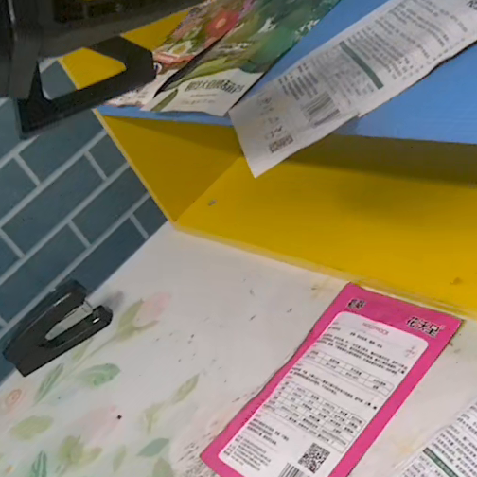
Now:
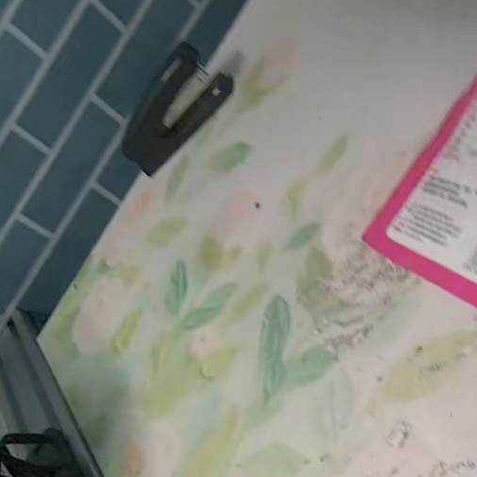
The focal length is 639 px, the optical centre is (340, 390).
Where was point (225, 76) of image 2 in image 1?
[105, 308]
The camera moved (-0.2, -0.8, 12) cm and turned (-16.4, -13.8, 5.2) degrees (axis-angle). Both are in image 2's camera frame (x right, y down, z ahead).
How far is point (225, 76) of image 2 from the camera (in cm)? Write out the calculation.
In image 1: (105, 308)
Lens distortion: small, but non-square pixels can throw off triangulation
Estimated depth: about 52.5 cm
